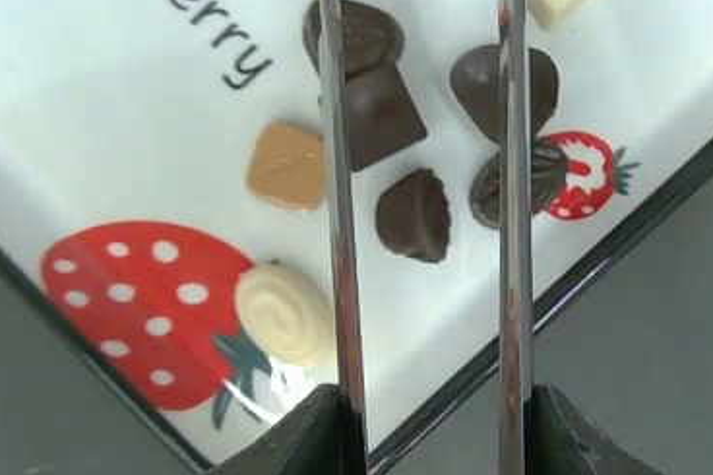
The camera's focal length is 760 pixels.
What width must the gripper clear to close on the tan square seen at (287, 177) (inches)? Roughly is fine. Around 1 inch
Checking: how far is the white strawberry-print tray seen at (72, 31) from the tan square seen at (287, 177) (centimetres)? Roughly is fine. Around 8 centimetres
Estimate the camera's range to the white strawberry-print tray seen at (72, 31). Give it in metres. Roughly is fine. Around 0.25 metres
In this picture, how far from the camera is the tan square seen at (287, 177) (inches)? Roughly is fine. Around 10 inches
